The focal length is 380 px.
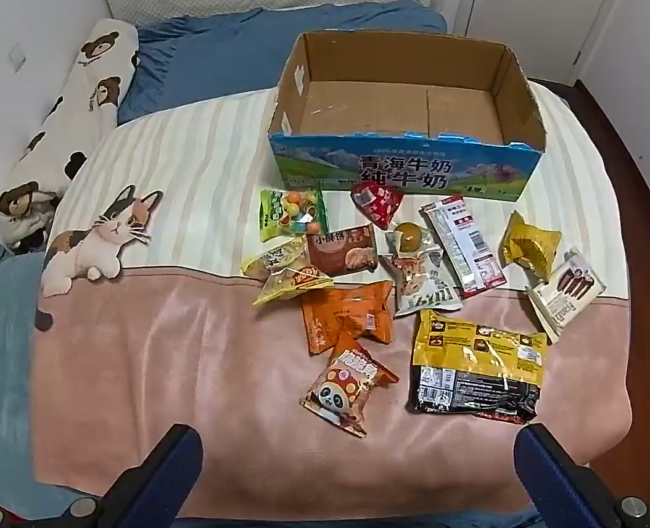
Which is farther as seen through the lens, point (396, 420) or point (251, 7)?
point (251, 7)

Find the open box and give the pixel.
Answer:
(408,110)

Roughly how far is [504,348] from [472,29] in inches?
87.32

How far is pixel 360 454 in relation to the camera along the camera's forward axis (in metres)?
0.463

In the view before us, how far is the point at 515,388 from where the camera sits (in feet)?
1.507

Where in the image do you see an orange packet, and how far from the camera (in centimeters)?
(349, 316), 52.2 centimeters

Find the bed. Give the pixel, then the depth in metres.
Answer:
(183, 168), 0.655 metres

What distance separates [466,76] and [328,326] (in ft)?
1.924

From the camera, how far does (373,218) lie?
611mm

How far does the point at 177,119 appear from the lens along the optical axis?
0.698 meters

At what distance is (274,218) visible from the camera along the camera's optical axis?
599 millimetres

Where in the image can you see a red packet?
(377,202)

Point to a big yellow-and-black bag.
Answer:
[476, 369]

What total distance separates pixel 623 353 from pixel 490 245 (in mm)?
311

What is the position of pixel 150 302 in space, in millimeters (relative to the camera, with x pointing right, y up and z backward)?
(-271, -51, -543)

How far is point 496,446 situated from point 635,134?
7.647 feet

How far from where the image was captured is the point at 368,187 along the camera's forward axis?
58.2cm

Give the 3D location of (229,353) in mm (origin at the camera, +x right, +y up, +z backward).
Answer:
(-140, -126, -527)

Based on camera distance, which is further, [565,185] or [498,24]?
[498,24]

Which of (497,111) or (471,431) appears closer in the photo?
(471,431)

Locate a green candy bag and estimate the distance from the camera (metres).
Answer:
(292, 213), 0.603 metres

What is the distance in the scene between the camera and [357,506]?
1.496ft

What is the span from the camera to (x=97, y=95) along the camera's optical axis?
1.221 metres
